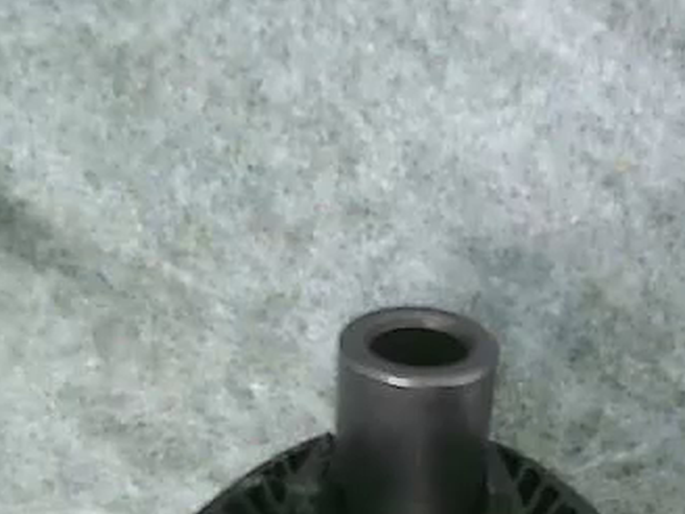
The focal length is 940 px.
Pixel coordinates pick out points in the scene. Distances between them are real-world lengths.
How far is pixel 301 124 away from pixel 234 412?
0.043 m

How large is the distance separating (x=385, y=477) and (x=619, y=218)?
0.056 metres

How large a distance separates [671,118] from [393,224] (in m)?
0.045

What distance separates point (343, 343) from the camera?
0.378 feet

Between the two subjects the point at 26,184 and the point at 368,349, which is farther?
the point at 26,184

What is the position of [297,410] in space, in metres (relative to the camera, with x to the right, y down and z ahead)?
(-0.007, 0.023, 0.140)

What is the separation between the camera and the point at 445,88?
0.459 ft

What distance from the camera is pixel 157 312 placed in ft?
0.462

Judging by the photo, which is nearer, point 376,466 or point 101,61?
point 376,466

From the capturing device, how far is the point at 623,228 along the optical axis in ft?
0.456

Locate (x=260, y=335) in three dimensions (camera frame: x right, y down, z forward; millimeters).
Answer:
(-12, 12, 140)

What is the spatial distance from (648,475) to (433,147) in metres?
0.060

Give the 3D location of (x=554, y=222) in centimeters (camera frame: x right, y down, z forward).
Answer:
(3.2, -0.5, 13.9)

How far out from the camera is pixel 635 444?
0.139 m

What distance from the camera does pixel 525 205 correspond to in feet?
0.457

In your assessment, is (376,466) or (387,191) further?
(387,191)

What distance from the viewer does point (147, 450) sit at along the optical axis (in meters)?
0.141

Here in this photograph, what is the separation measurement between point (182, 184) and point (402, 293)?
0.035 metres

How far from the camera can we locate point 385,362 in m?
0.111

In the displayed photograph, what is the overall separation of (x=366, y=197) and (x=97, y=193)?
0.125 ft

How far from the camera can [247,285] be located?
141mm
